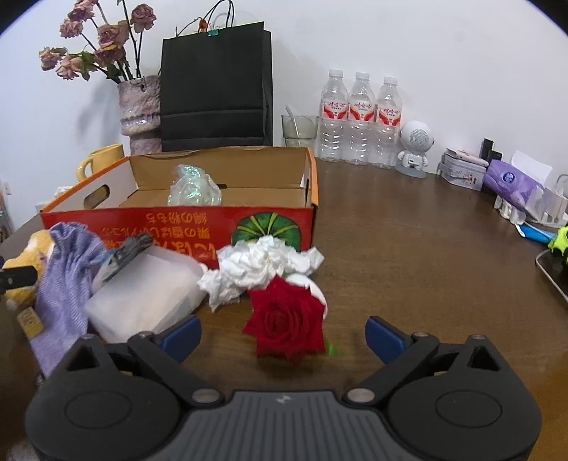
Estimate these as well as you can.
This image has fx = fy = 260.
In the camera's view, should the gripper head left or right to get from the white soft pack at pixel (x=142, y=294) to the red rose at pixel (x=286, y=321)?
Right
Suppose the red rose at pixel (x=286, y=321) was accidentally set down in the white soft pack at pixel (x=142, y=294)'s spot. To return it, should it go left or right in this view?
Right
